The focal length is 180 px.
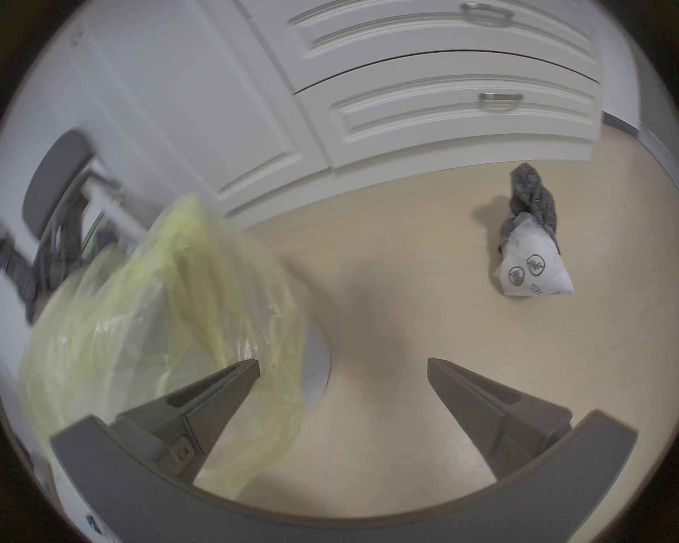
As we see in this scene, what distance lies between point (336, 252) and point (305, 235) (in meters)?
0.11

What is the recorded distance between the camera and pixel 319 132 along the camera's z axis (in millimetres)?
321

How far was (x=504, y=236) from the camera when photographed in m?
0.20

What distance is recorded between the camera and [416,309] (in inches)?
9.62

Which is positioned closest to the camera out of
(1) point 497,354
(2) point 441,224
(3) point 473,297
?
(1) point 497,354

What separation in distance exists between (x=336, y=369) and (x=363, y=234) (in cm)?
25.1

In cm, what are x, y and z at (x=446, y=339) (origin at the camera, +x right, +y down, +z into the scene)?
(13.6, 8.6, 20.7)

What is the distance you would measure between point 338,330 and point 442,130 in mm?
438

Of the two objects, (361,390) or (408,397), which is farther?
(361,390)

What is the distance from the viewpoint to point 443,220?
305 mm

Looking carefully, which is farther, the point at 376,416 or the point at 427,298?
the point at 427,298

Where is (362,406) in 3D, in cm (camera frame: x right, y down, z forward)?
(3.0, 17.2, 20.1)

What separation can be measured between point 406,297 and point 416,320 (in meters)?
0.04

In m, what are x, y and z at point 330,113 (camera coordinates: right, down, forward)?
(-0.017, -0.307, 0.287)

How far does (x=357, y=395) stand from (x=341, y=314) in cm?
12.1

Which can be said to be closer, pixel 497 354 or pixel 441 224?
pixel 497 354

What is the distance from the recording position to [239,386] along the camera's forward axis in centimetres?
7.0

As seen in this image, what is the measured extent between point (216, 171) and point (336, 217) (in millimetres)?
345

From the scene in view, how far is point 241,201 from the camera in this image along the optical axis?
1.562 ft

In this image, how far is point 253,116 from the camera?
0.28 m

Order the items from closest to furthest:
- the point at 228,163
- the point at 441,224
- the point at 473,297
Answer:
the point at 473,297 → the point at 441,224 → the point at 228,163

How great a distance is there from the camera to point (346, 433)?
18.7cm

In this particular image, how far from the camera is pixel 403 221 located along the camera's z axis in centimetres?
34.1
